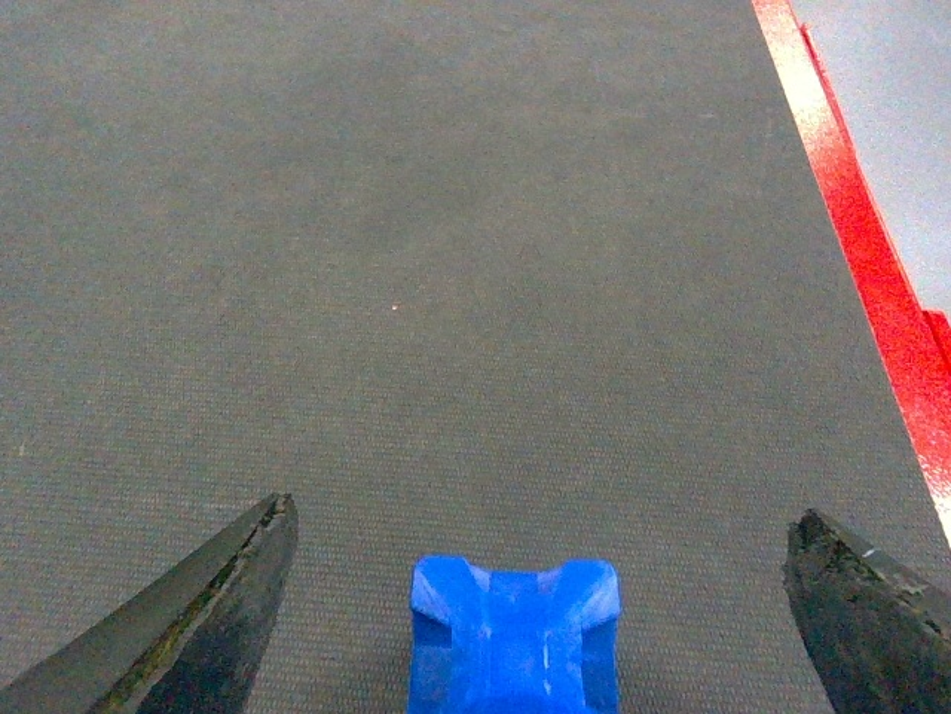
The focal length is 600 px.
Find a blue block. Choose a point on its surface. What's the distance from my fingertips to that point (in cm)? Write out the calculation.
Where the fingertips would meet: at (538, 504), depth ≈ 10.1 cm
Blue block: at (507, 643), depth ≈ 11.3 cm
Ahead = object depth - fingertip depth = 11.3 - 10.1 = 1.2 cm
Right of the fingertips ≈ -0.5 cm
Down from the fingertips ≈ 2.9 cm
Straight-line distance = √(ahead² + right² + down²) = √(1.2² + (-0.5)² + 2.9²) = 3.2 cm
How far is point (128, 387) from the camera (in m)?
0.259
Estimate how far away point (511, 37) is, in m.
0.424
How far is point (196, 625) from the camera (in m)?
0.074
